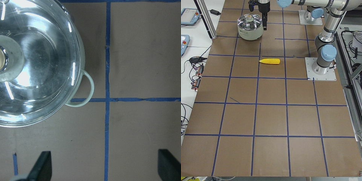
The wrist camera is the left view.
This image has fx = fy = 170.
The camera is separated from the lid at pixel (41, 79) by 38.2 centimetres.
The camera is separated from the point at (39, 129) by 45.6 centimetres.
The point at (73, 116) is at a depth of 45.0 centimetres.
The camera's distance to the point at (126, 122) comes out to 45.2 centimetres.
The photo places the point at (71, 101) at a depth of 44.3 centimetres.
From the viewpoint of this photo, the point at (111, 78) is 43.3 centimetres away.
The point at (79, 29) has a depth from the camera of 41.4 centimetres.
